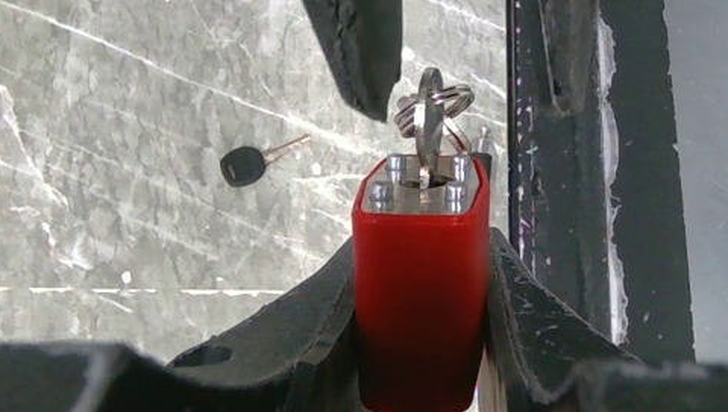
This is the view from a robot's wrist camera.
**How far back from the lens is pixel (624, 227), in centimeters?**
Pixel (624, 227) sits about 43.4 centimeters away.

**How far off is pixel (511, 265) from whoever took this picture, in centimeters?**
Depth: 11.2 centimeters.

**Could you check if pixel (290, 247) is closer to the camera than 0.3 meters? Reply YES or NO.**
NO

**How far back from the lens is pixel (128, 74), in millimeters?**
490 millimeters, roughly.

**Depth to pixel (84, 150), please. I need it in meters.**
0.483 meters or so.

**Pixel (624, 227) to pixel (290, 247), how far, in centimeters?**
They're about 22.9 centimeters apart.

